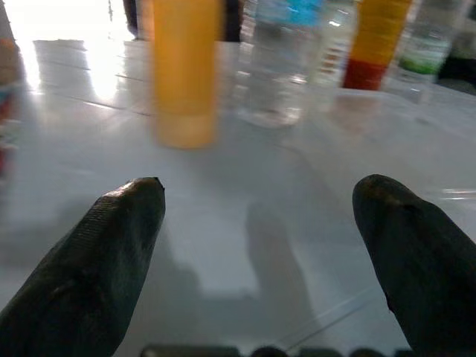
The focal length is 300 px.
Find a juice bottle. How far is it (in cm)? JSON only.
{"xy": [187, 25], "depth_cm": 19.3}
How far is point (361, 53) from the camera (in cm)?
36.6
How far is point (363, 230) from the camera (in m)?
0.095
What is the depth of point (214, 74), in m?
0.225
